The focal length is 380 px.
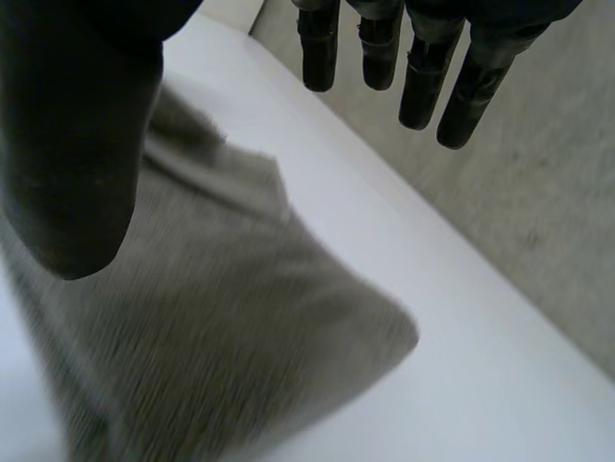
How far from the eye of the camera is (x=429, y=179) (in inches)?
27.08

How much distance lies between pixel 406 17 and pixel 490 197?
359mm

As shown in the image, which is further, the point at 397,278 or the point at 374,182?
the point at 374,182

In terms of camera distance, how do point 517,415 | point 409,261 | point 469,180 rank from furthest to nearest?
point 469,180
point 409,261
point 517,415

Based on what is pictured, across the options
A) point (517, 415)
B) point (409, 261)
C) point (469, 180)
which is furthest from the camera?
point (469, 180)

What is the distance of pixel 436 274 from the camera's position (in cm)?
50.3

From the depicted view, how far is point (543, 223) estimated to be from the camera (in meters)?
0.581

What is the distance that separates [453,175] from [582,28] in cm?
26.8

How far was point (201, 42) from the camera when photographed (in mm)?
653

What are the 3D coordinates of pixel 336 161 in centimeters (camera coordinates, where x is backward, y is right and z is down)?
(-60.0, 5.2, -10.5)

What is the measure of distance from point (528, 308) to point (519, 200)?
0.553ft

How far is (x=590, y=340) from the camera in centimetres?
55.4

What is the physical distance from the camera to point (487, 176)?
2.056 ft

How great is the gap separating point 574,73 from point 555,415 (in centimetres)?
46.5

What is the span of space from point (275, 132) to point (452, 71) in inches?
13.34

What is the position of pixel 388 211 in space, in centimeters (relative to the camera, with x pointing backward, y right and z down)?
(-56.4, 12.6, -2.5)

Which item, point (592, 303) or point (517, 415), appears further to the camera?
point (592, 303)

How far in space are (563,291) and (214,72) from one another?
63.0 cm

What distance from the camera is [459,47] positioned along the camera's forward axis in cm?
63.6

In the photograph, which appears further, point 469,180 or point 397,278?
point 469,180

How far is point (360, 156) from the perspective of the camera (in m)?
0.679

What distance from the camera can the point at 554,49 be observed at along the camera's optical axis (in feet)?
1.827

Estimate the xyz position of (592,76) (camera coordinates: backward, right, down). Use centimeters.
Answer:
(-53.3, 40.9, -21.5)
